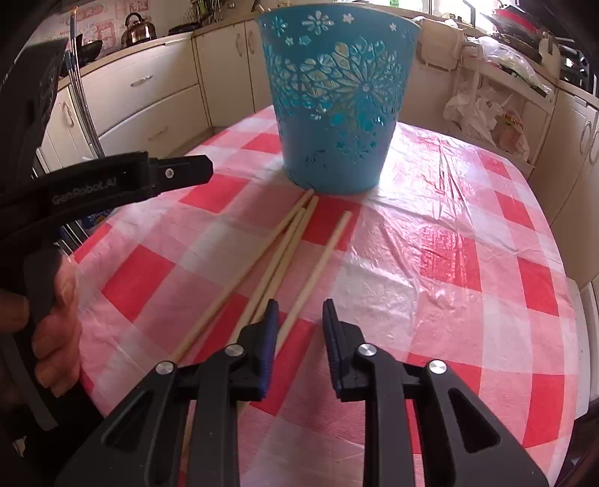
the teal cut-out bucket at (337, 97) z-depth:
13 cm
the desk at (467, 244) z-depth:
16 cm
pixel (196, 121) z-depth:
118 cm
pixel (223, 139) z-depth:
29 cm
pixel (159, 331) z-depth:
12 cm
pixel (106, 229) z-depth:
18 cm
